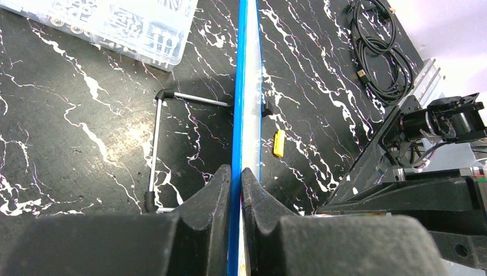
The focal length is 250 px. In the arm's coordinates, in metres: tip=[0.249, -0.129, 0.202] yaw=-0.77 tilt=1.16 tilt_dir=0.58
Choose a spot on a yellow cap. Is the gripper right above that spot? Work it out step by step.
Yellow cap: at (278, 142)
Going straight down, the gripper lands at: (167, 184)
Gap right in the picture ≈ 0.165 m
Gap up in the picture ≈ 0.071 m
Picture right, in the arm's axes = (cos(yaw), sin(yaw)) = (cos(-0.77), sin(-0.77)) = (0.718, -0.696)
Picture up, in the arm's axes = (-sin(yaw), cos(yaw)) = (0.696, 0.718)
Move = gap right × picture right + gap up × picture up = 0.165 × (0.718, -0.696) + 0.071 × (0.696, 0.718) = (0.168, -0.064) m
Target = tip + move = (0.249, -0.129) + (0.168, -0.064) = (0.417, -0.193) m
Length of the move = √(0.168² + (-0.064)²) = 0.180 m
Lined up (within 0.02 m)? 0.180 ≥ 0.02, so no
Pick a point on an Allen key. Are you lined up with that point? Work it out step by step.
Allen key: at (155, 144)
Going straight down, the gripper lands at: (167, 184)
Gap right in the picture ≈ -0.019 m
Gap up in the picture ≈ 0.050 m
Picture right, in the arm's axes = (cos(yaw), sin(yaw)) = (cos(-0.77), sin(-0.77)) = (0.718, -0.696)
Picture up, in the arm's axes = (-sin(yaw), cos(yaw)) = (0.696, 0.718)
Move = gap right × picture right + gap up × picture up = -0.019 × (0.718, -0.696) + 0.050 × (0.696, 0.718) = (0.021, 0.049) m
Target = tip + move = (0.249, -0.129) + (0.021, 0.049) = (0.270, -0.080) m
Length of the move = √(0.021² + 0.049²) = 0.053 m
Lined up (within 0.02 m)? 0.053 ≥ 0.02, so no
